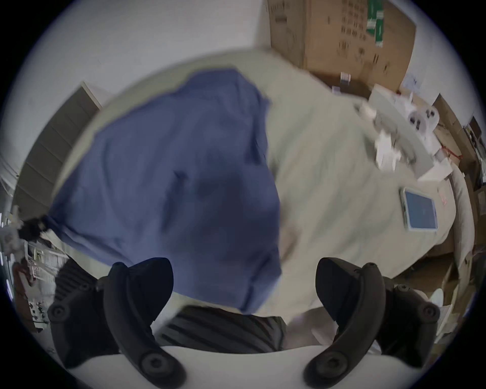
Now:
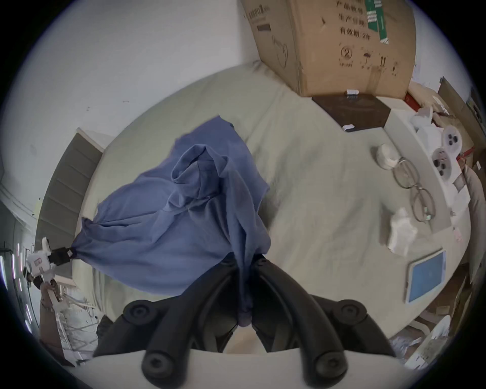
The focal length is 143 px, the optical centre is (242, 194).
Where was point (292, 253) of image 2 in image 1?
[287, 146]
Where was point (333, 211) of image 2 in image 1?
[322, 127]
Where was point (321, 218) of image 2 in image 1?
[312, 128]
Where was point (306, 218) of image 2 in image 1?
[299, 126]
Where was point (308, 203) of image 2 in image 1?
[300, 119]
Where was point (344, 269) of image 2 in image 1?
[338, 169]
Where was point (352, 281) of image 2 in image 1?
[349, 183]
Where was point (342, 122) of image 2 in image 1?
[332, 87]
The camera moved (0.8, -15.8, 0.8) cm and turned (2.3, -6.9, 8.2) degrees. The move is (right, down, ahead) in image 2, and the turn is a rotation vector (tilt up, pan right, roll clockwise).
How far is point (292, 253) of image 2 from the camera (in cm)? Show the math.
Same point in image 1: (287, 146)
Lens distortion: too large to triangulate
Depth ~ 18.7 cm
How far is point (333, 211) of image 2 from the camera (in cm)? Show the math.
Same point in image 1: (322, 127)
Lens distortion: too large to triangulate
Depth ~ 19.2 cm
